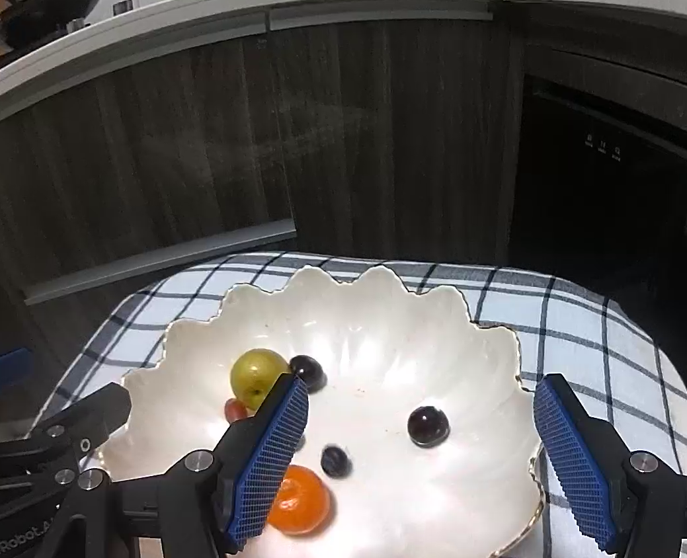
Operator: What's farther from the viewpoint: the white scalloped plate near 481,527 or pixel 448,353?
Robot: Pixel 448,353
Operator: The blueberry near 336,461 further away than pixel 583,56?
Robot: Nope
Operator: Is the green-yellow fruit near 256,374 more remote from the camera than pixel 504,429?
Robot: Yep
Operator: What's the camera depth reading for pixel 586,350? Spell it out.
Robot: Twelve inches
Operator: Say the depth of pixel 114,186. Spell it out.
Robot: Twenty-three inches
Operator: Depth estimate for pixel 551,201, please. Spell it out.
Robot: Twenty-three inches
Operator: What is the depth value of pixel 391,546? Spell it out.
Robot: Eight inches
